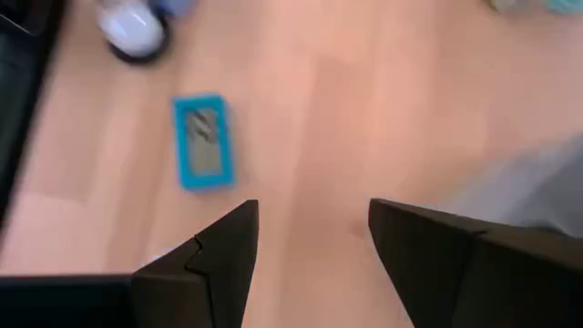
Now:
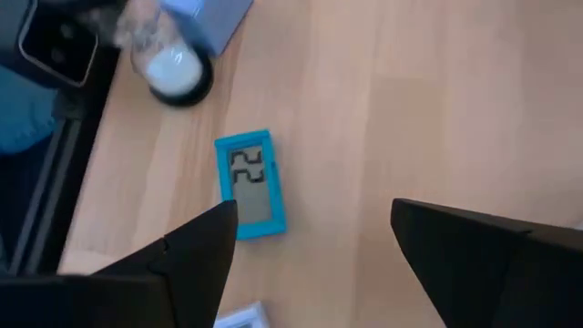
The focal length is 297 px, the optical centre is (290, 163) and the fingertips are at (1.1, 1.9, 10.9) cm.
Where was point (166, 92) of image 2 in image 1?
[126, 50]
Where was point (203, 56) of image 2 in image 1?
[162, 18]
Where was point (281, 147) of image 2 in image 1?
[233, 110]
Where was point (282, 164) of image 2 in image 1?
[234, 125]
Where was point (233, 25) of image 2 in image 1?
out of view
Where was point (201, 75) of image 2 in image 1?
[161, 37]
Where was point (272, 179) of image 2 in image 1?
[224, 139]
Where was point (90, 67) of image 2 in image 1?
[46, 18]
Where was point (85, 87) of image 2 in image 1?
[35, 35]
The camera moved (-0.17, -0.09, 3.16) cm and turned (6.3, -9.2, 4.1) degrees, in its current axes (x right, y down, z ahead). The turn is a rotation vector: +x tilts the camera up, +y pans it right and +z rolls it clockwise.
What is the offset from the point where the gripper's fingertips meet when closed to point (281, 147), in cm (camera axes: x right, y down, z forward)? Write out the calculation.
In image 1: (233, 110)
Lens distortion: small
Without the rotation = (233, 110) rotated by (-6.3, 9.2, -4.1) degrees = (279, 146)
Parallax in x = 279 - 281 = -2 px, too small to triangulate
Estimated depth: about 19.4 cm
Right of the camera = (x - centre x) * depth / focal length = (281 - 290) * 19.4 / 297 = -0.6 cm
Down from the camera = (y - centre y) * depth / focal length = (147 - 163) * 19.4 / 297 = -1.0 cm
From the fingertips = (right, down, depth) - fingertips = (-0.6, -1.0, 19.4) - (1.1, 1.9, 10.9) = (-1.7, -2.9, 8.5) cm
Between the fingers? no
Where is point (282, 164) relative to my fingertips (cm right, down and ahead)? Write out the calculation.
In image 1: (234, 125)
Lens distortion: small
Without the rotation = (234, 125) rotated by (-6.3, 9.2, -4.1) degrees = (281, 161)
Parallax in y = 161 - 164 = -3 px, too small to triangulate
Estimated depth: about 19.1 cm
Right of the camera = (x - centre x) * depth / focal length = (282 - 290) * 19.1 / 297 = -0.5 cm
Down from the camera = (y - centre y) * depth / focal length = (164 - 163) * 19.1 / 297 = 0.1 cm
From the fingertips = (right, down, depth) - fingertips = (-0.5, 0.1, 19.1) - (1.1, 1.9, 10.9) = (-1.6, -1.8, 8.2) cm
Between the fingers? no
